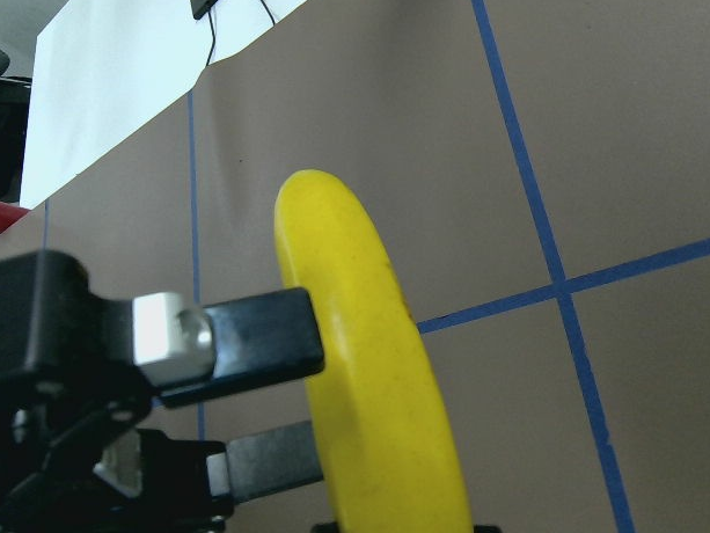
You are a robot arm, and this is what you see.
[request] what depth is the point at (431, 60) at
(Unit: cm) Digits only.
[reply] 48
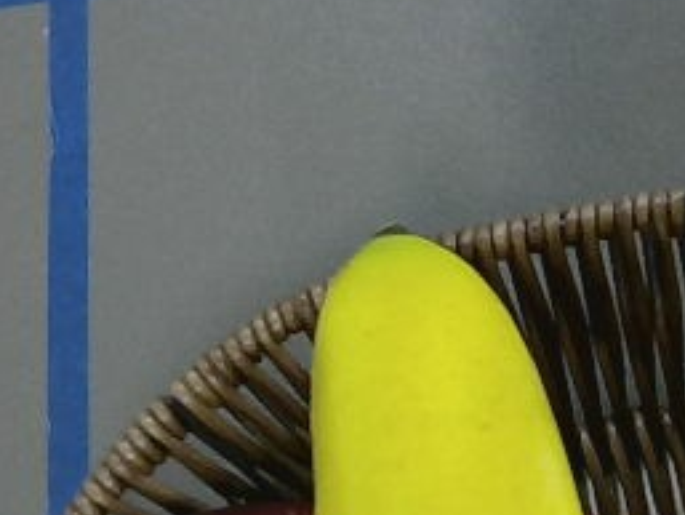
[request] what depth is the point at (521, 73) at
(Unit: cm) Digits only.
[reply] 28
